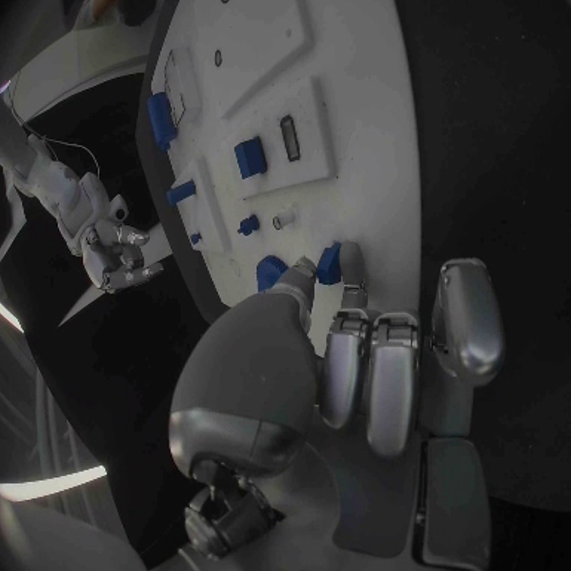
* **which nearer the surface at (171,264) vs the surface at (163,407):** the surface at (163,407)
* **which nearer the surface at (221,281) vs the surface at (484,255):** the surface at (484,255)
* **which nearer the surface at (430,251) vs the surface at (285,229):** the surface at (430,251)
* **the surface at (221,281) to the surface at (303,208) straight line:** 24.2 cm
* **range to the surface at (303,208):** 15.2 cm
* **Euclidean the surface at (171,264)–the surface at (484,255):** 160.2 cm
